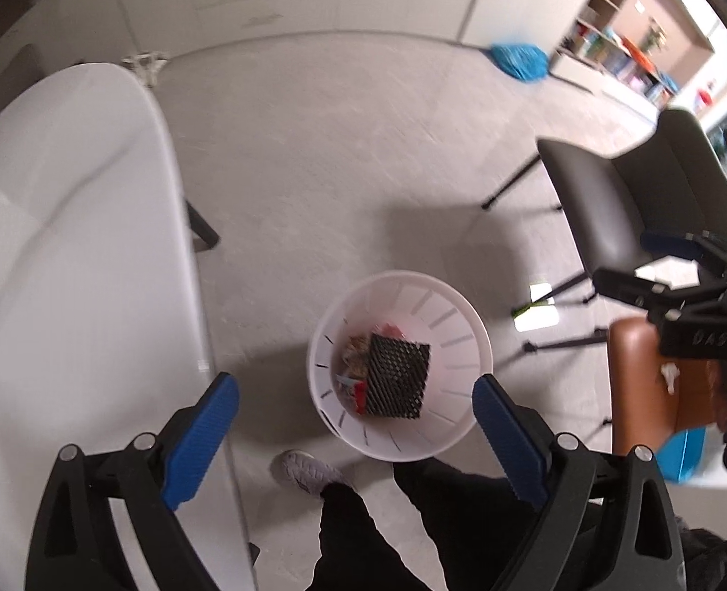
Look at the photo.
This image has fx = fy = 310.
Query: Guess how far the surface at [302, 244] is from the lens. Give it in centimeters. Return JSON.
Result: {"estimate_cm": 96.2}
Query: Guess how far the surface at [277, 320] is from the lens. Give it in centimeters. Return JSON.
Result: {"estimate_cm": 89.0}
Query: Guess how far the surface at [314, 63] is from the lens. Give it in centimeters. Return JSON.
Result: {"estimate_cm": 122.4}
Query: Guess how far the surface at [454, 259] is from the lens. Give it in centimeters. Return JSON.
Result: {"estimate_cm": 101.7}
